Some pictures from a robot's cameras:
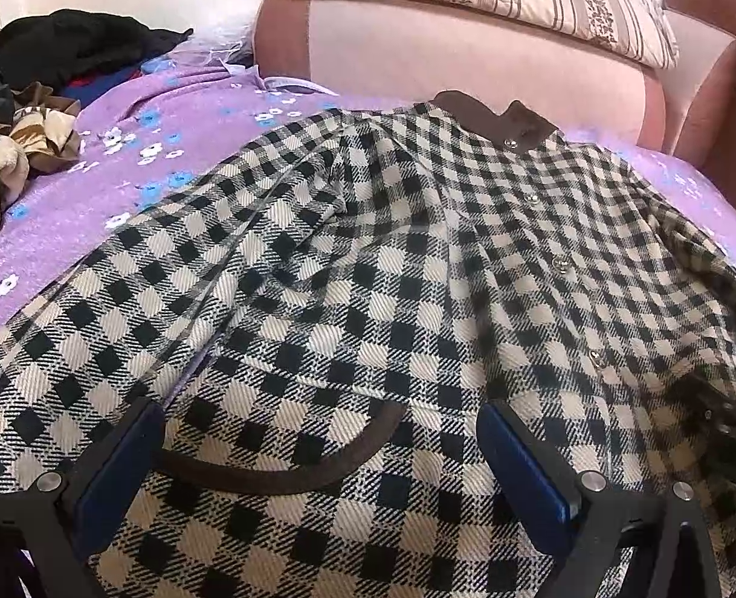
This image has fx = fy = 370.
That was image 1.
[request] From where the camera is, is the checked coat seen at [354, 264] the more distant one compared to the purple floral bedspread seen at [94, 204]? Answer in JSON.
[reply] {"value": false}
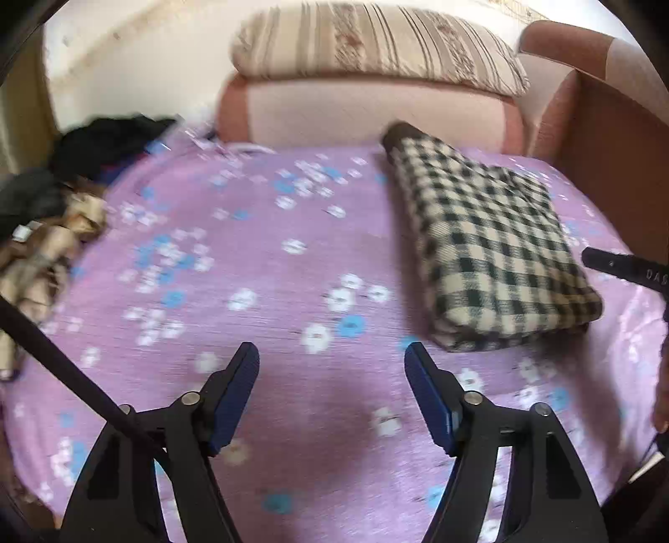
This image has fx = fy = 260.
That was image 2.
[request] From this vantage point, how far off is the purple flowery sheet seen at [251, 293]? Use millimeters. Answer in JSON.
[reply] {"value_mm": 239}
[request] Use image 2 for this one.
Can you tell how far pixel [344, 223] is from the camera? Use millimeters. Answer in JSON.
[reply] {"value_mm": 305}
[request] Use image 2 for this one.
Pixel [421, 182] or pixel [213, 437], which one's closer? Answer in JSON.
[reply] {"value": "pixel [213, 437]"}
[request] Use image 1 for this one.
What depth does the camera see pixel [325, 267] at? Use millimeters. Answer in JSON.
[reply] {"value_mm": 204}
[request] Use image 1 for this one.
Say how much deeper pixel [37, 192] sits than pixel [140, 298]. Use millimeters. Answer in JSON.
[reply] {"value_mm": 94}
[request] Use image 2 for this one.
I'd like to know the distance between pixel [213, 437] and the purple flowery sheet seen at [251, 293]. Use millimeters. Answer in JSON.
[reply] {"value_mm": 187}
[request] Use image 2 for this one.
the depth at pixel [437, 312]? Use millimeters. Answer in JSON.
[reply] {"value_mm": 170}
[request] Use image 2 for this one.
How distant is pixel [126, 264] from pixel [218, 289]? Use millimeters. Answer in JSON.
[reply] {"value_mm": 175}
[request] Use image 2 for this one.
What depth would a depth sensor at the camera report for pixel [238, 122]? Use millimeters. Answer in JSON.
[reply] {"value_mm": 476}
